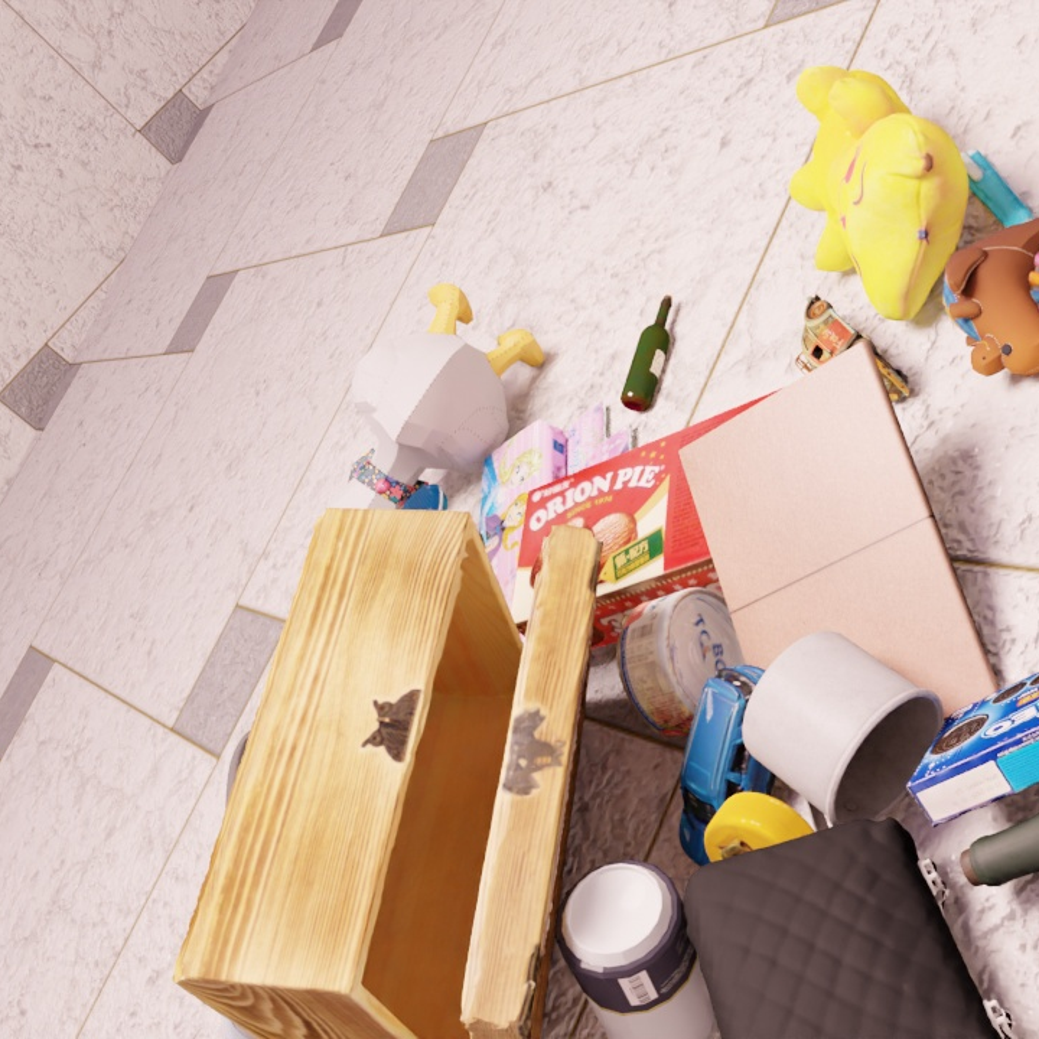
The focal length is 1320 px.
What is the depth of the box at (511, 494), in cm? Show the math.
Opposite edges: (632, 428), (503, 592)
Physical span ≈ 16.3 cm
Span in the image = √((632 − 503)² + (592 − 428)²) = 209 px
Depth = focal length × physical span / span in the image = 1320 × 16.3 / 209 = 102.9 cm
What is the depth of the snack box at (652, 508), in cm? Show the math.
Opposite edges: (516, 621), (763, 399)
Physical span ≈ 22.1 cm
Span in the image = √((763 − 516)² + (621 − 399)²) = 332 px
Depth = focal length × physical span / span in the image = 1320 × 22.1 / 332 = 87.9 cm
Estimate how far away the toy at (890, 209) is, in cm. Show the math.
Opposite edges: (876, 74), (877, 313)
Physical span ≈ 16.1 cm
Span in the image = √((877 − 876)² + (313 − 74)²) = 239 px
Depth = focal length × physical span / span in the image = 1320 × 16.1 / 239 = 88.9 cm
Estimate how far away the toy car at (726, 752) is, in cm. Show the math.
Opposite edges: (712, 677), (708, 863)
Physical span ≈ 10.5 cm
Span in the image = √((712 − 708)² + (863 − 677)²) = 186 px
Depth = focal length × physical span / span in the image = 1320 × 10.5 / 186 = 74.5 cm
